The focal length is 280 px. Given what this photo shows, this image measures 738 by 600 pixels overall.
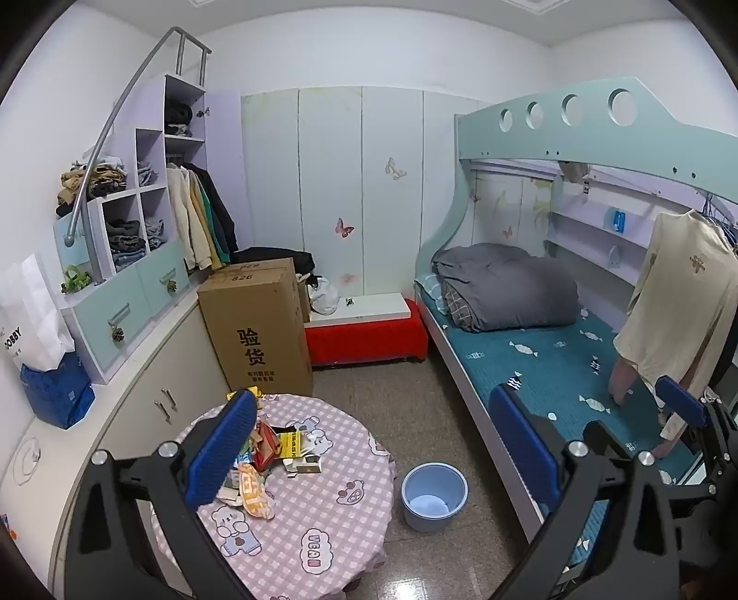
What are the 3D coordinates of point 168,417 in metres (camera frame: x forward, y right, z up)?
(0.826, -0.783, -0.418)

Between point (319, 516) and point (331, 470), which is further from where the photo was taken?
point (331, 470)

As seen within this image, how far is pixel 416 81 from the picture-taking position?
140.3 cm

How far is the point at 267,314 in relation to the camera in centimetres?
124.8

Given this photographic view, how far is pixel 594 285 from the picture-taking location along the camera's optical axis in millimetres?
1564

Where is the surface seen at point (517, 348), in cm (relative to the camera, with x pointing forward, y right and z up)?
(133.5, 76.0, -20.5)

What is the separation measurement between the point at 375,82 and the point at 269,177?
93.6 cm

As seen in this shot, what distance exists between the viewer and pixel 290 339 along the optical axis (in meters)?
1.338

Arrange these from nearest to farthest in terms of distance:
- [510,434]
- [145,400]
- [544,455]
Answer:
1. [544,455]
2. [510,434]
3. [145,400]

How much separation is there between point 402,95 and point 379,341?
1.635 meters

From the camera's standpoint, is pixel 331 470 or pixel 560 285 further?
pixel 560 285

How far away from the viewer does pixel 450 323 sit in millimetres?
1580

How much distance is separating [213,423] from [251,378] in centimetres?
149.1

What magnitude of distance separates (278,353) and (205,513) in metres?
0.993

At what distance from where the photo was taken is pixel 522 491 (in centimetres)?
69.0

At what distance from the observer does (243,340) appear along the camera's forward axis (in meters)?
1.299

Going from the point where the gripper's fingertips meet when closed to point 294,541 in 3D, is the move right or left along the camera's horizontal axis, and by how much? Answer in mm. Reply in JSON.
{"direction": "left", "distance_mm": 144}

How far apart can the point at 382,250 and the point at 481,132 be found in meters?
1.025

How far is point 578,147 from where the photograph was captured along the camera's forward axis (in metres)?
0.641

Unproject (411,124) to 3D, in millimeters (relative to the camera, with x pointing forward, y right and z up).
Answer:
(1545, 253, 1188)

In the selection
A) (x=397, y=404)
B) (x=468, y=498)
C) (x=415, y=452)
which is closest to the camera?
(x=468, y=498)

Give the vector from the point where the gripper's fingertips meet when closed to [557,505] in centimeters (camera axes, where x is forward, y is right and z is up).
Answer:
(-8.2, 4.8, -1.6)

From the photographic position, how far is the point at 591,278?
1591mm

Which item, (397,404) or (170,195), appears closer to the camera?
(170,195)

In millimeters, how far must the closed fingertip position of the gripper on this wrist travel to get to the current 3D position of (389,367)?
1838

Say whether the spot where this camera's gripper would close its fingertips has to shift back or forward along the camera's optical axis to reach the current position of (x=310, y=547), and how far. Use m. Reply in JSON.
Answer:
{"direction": "forward", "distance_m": 0.239}

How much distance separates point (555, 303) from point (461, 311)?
23.25 inches
